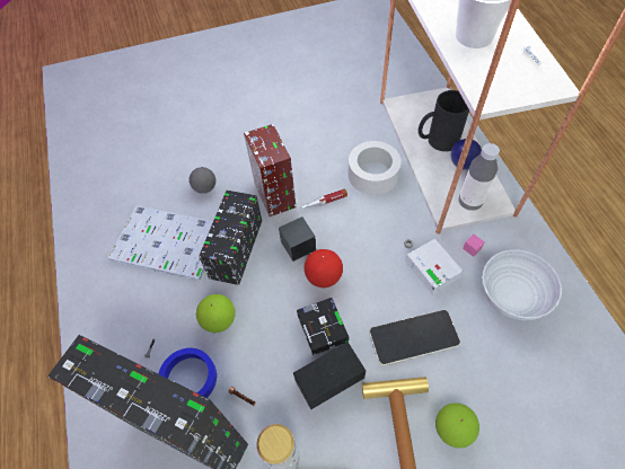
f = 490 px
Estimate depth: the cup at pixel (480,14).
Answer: 76.1 centimetres
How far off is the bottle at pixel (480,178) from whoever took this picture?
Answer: 94.1 centimetres
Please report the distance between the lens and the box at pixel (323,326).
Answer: 88.3 centimetres
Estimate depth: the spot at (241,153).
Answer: 114.8 centimetres
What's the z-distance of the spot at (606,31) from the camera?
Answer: 237.8 centimetres
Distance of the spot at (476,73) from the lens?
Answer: 78.8 centimetres
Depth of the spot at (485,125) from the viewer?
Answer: 207.4 centimetres
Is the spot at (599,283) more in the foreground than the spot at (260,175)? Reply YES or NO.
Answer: NO
